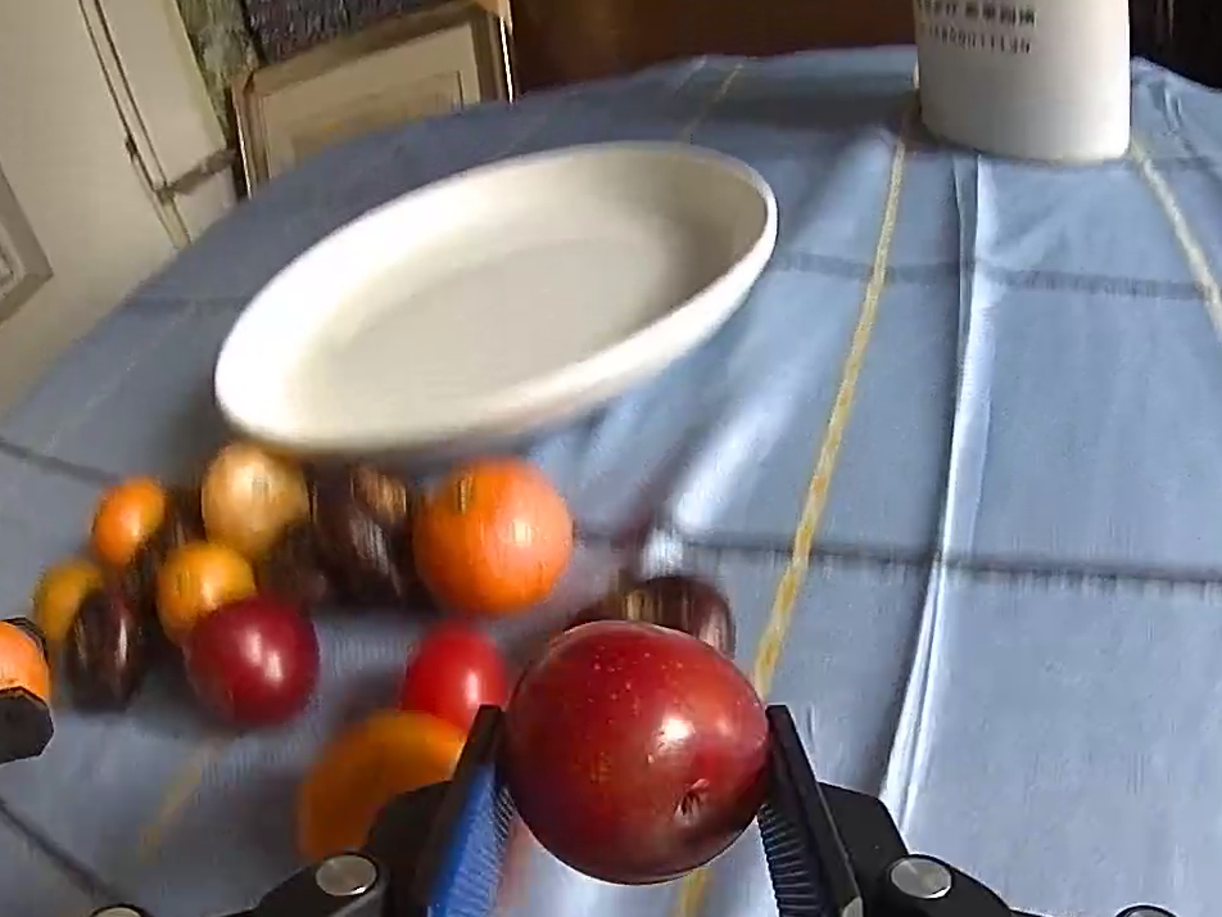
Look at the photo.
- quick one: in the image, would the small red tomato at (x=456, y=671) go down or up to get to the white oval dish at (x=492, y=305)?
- Up
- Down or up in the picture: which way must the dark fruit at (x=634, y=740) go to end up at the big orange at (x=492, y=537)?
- Up
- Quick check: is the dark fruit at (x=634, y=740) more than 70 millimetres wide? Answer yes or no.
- No
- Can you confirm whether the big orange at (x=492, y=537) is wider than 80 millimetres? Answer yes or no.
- No
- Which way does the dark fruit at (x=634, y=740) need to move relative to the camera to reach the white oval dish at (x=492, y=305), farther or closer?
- Farther
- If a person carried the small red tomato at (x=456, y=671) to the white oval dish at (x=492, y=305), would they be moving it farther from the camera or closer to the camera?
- Farther
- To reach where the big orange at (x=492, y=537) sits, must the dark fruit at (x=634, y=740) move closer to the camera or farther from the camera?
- Farther
